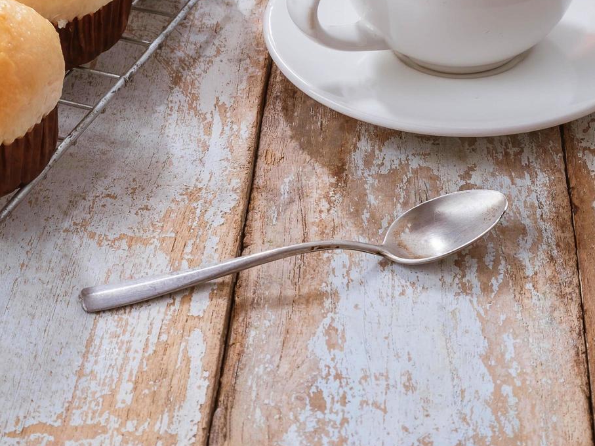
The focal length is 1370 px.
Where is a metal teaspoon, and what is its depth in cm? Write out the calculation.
Pixel: (397, 247)
Opposite edges: (82, 302), (504, 209)
Size in the image = √((504 − 82)² + (302 − 209)²) = 432 px
Actual size ≈ 14.0 cm
Depth = focal length × actual size / size in the image = 1370 × 14.0 / 432 = 44.4 cm
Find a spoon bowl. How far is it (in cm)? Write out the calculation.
Pixel: (443, 225)
Opposite edges: (381, 252), (506, 199)
Size in the image = √((506 − 381)² + (252 − 199)²) = 136 px
Actual size ≈ 4.5 cm
Depth = focal length × actual size / size in the image = 1370 × 4.5 / 136 = 45.3 cm
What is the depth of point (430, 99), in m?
0.485
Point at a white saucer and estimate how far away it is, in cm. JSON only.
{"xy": [492, 98], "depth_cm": 48.4}
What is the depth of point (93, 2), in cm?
48.8
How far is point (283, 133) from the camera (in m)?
0.495
